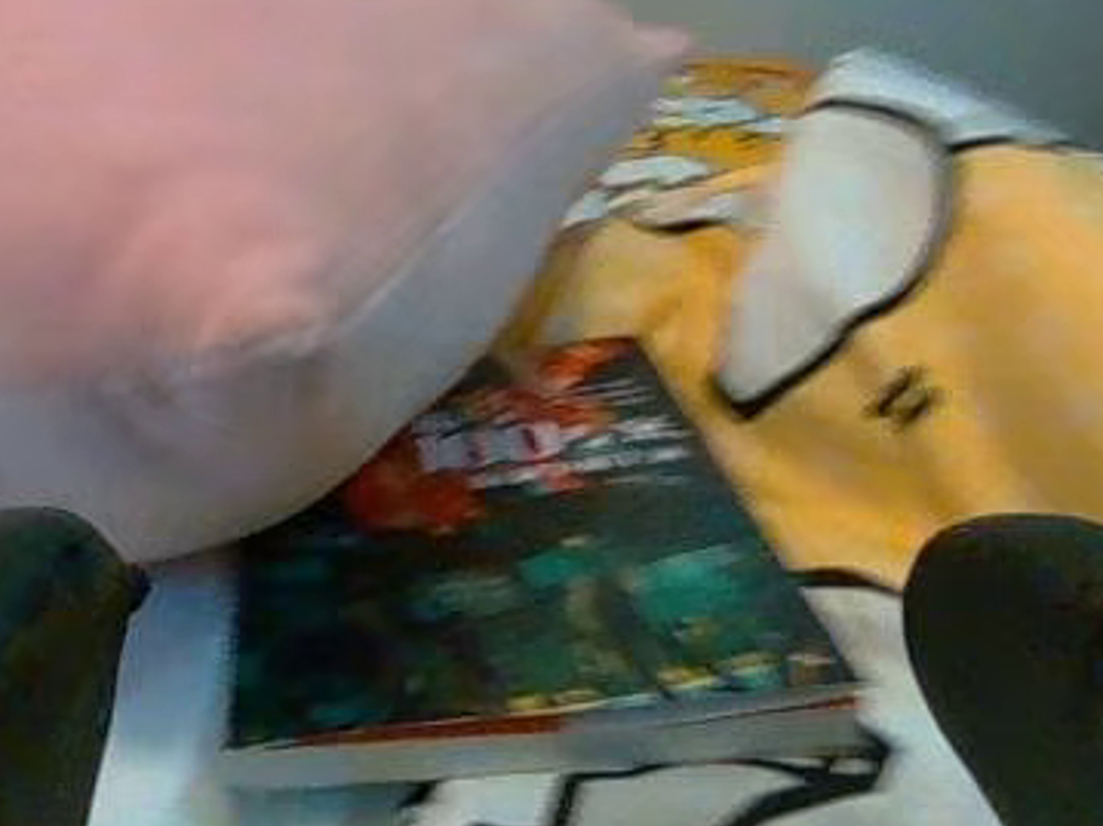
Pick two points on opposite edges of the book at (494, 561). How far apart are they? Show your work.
Real span ~ 13.4 cm
Opposite edges: (239, 580), (766, 542)
Apparent span = sqrt((766 - 239)**2 + (580 - 542)**2) = 528 px
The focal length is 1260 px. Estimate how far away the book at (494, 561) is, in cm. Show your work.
Depth = focal length * real span / apparent span = 1260 * 13.4 / 528 = 32.0 cm
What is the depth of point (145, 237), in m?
0.229
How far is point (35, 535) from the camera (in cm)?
9.4
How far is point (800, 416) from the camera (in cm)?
37.0
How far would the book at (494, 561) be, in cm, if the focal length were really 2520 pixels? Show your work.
Depth = focal length * real span / apparent span = 2520 * 13.4 / 528 = 64.0 cm
